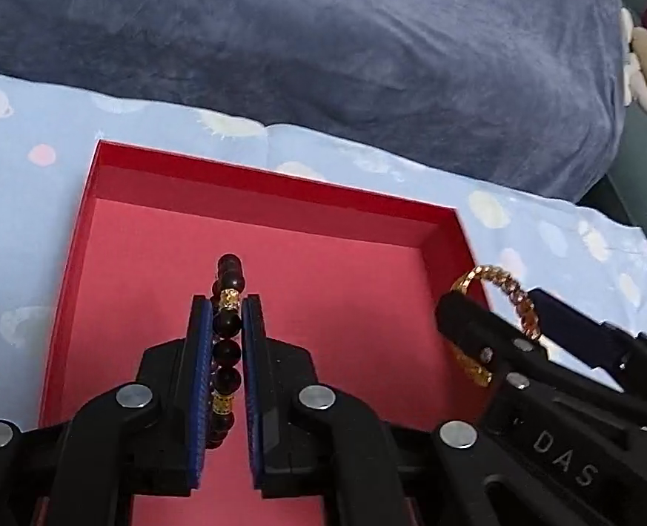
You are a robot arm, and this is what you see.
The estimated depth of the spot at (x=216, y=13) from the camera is 0.606 m.
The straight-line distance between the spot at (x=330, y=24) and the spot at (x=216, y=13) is 0.189 m.
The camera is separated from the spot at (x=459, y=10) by 0.869 m.
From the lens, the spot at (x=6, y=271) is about 0.199 m away.
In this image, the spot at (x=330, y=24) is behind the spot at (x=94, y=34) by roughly 0.109 m.
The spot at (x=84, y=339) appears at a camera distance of 0.202 m.
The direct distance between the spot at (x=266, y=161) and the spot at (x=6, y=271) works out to 0.197 m.
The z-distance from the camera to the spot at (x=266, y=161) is 0.328 m.
